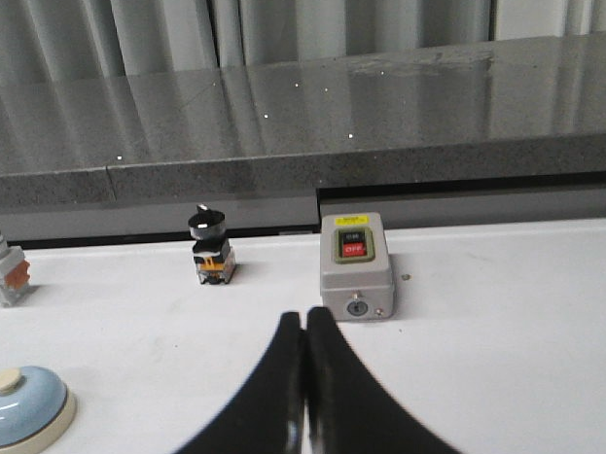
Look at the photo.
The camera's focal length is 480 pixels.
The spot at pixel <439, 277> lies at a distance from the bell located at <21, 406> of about 33.8cm.
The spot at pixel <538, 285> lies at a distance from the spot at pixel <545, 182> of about 13.0cm.
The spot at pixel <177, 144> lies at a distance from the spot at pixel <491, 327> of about 39.0cm.
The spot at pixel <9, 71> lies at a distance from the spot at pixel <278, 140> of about 93.9cm.
